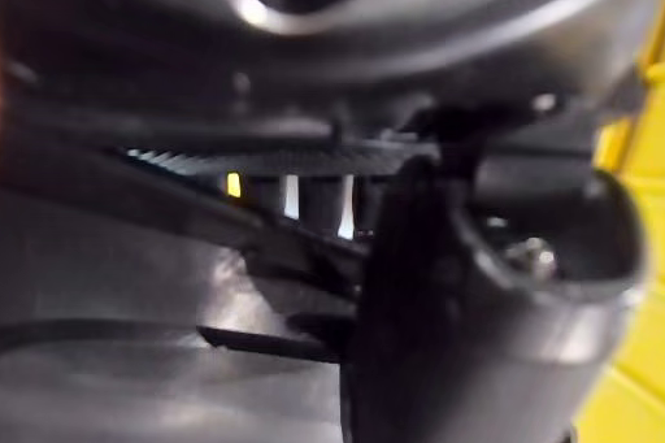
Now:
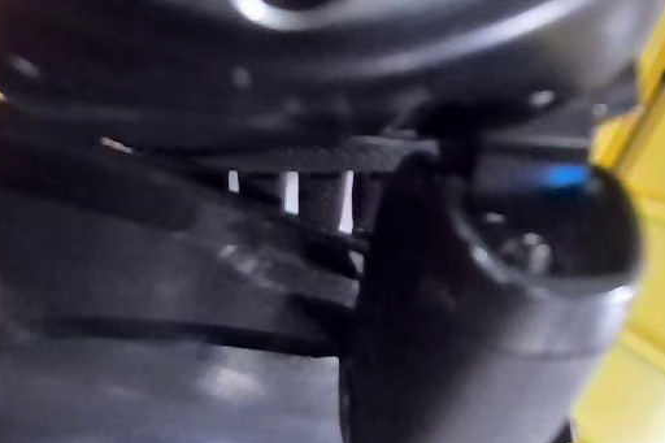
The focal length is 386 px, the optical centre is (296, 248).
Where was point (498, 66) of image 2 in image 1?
on the gripper
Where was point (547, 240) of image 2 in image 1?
on the gripper
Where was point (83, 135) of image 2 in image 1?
on the gripper
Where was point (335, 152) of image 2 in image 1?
on the gripper
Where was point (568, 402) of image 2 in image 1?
on the gripper
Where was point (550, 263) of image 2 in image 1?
on the gripper
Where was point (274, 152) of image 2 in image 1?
on the gripper
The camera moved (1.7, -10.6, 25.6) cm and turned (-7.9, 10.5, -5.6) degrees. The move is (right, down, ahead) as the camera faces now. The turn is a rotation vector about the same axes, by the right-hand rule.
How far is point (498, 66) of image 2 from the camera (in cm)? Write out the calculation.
In image 1: it moves with the camera, so can't triangulate
Depth by eye: about 4.6 cm
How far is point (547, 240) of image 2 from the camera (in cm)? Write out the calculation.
In image 1: it moves with the camera, so can't triangulate
Depth by eye: about 4.8 cm
